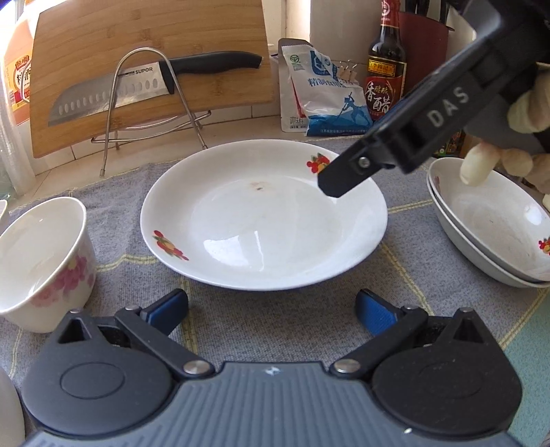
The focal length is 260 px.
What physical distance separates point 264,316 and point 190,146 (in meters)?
0.268

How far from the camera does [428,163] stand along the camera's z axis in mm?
305

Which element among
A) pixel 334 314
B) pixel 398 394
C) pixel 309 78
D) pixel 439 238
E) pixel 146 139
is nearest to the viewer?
pixel 398 394

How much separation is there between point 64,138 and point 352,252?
14.37 inches

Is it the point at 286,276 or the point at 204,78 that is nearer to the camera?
the point at 286,276

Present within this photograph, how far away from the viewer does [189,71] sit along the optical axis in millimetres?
258

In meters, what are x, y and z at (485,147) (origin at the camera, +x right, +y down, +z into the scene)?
(0.133, -0.052, 0.111)

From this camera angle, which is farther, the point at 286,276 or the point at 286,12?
the point at 286,12

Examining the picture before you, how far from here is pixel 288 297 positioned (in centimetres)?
15.7

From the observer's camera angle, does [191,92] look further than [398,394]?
Yes

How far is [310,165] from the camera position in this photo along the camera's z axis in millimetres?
244

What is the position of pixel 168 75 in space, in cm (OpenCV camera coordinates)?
(-12.8, -19.1, 25.4)

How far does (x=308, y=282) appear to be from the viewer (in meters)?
0.125

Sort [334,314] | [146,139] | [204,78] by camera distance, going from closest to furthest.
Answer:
[334,314] → [204,78] → [146,139]

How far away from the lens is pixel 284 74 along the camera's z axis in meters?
0.347

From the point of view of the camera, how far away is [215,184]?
23.4 cm

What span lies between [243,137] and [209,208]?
0.181 metres

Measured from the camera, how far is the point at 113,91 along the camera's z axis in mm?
240

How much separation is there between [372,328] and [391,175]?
8.43 inches

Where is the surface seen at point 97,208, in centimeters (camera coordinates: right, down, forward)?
(-18.7, -2.4, 22.8)

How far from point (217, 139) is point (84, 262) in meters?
0.272

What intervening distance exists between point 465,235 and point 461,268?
3.7 centimetres

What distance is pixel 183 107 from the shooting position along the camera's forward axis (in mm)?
285
